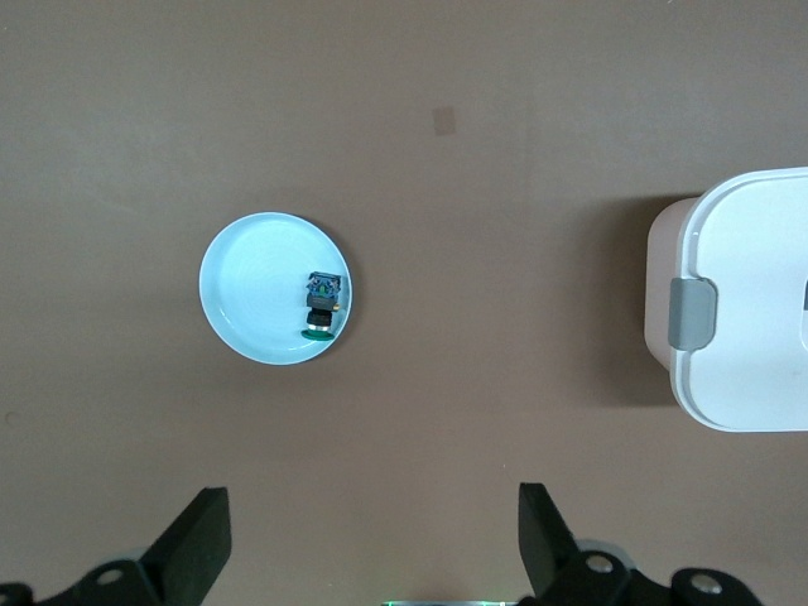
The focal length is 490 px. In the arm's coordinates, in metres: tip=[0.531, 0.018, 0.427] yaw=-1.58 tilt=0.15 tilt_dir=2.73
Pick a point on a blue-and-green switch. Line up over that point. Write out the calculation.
Blue-and-green switch: at (323, 303)
Spot straight below the gripper: (421, 277)
Offset right in the image ≈ -0.113 m
Offset up in the image ≈ -0.024 m
Image right, in the arm's axes = (cos(yaw), sin(yaw)) = (cos(-1.58), sin(-1.58)) = (-0.009, -1.000)
Image up, in the arm's axes = (-sin(yaw), cos(yaw)) = (1.000, -0.009)
Move = offset right × image right + offset up × image up = -0.113 × (-0.009, -1.000) + (-0.024) × (1.000, -0.009) = (-0.023, 0.113) m
Goal = tip + move = (0.531, 0.018) + (-0.023, 0.113) = (0.508, 0.131) m
Length of the move = √((-0.023)² + 0.113²) = 0.115 m
Already lined up (within 0.02 m)? 0.115 ≥ 0.02, so no
